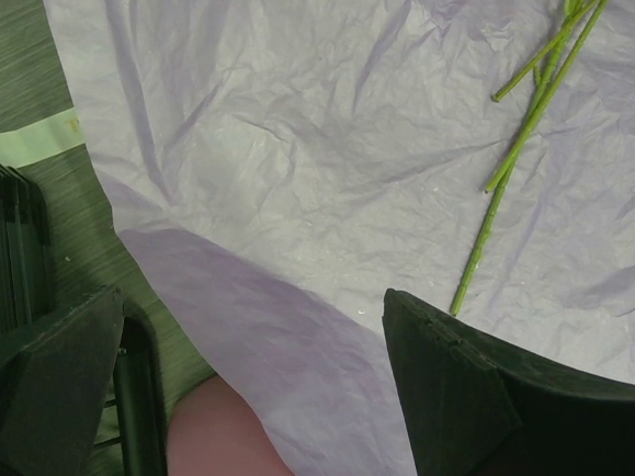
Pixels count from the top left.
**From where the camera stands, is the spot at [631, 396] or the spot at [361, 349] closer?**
spot at [631, 396]

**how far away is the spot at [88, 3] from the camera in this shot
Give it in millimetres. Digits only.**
227

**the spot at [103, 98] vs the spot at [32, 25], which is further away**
spot at [32, 25]

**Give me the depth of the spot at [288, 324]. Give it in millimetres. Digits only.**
285

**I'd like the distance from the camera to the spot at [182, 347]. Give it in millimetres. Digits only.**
317

